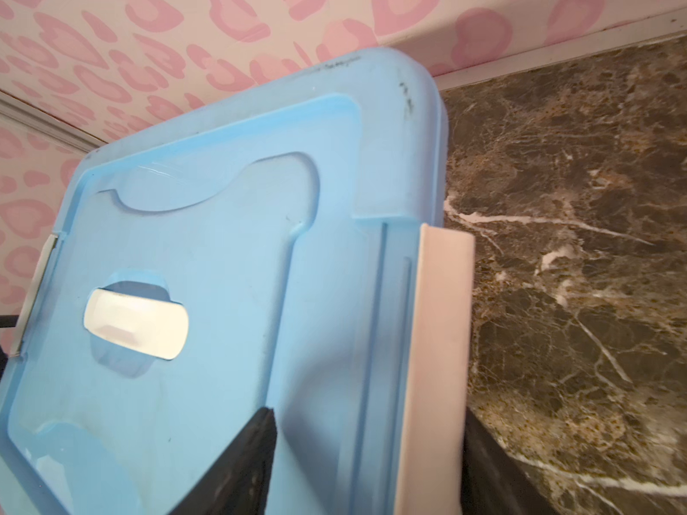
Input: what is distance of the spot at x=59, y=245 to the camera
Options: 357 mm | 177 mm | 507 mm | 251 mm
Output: 251 mm
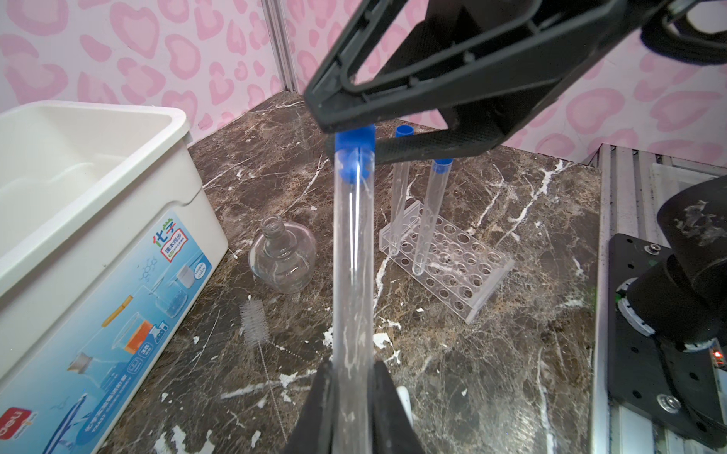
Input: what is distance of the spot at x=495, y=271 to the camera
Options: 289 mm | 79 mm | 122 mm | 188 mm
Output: 289 mm
